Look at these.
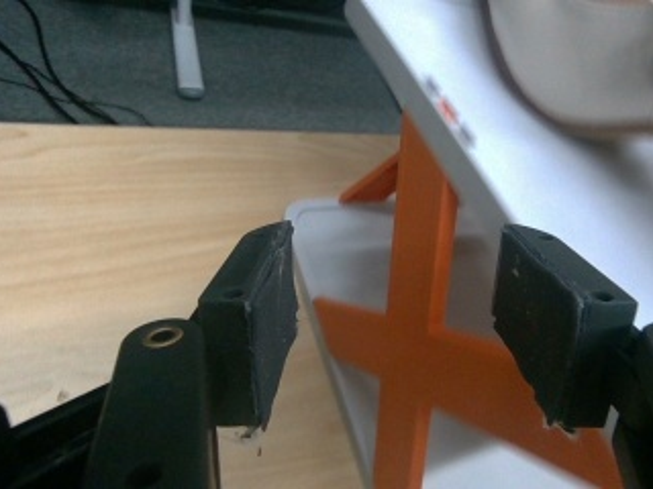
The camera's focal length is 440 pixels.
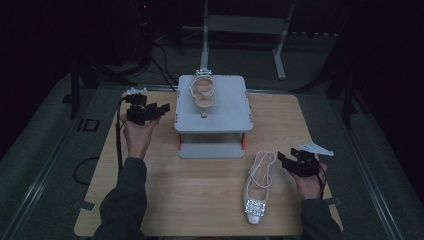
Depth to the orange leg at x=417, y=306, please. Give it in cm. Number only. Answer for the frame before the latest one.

17.7

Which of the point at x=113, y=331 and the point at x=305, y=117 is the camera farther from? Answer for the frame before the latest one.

point at x=305, y=117

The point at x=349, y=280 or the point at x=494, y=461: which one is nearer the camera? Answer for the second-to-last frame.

point at x=494, y=461

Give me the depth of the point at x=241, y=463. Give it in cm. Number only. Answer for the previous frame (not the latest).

22.6

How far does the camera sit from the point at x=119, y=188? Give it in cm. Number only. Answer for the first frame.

30.9

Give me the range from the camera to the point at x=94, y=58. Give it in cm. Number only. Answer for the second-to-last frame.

130.0

